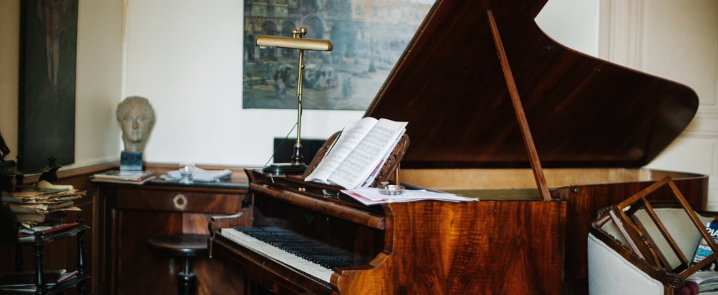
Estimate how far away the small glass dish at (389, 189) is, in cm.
211.5
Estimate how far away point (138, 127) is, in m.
4.215
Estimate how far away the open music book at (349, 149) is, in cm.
240.8
